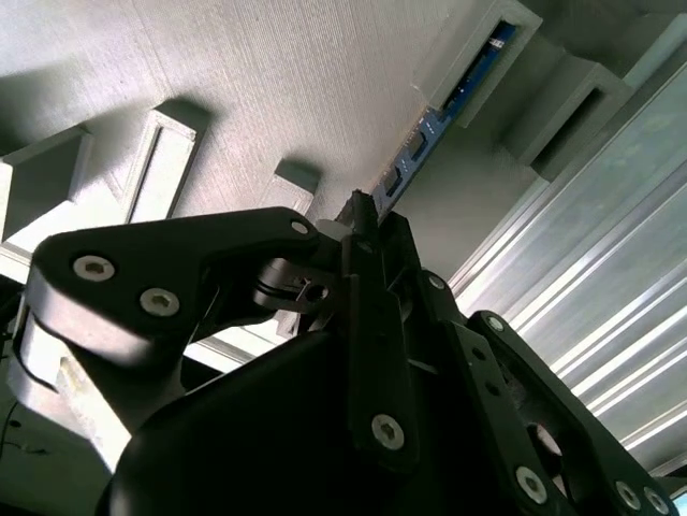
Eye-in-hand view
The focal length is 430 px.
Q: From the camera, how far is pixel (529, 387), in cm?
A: 10.7
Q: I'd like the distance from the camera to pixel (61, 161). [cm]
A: 15.7
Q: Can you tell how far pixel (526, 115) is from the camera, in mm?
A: 146
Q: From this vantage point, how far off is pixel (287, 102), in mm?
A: 154
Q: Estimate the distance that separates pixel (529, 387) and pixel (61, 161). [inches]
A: 6.9
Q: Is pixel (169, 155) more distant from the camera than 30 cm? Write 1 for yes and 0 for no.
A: 0
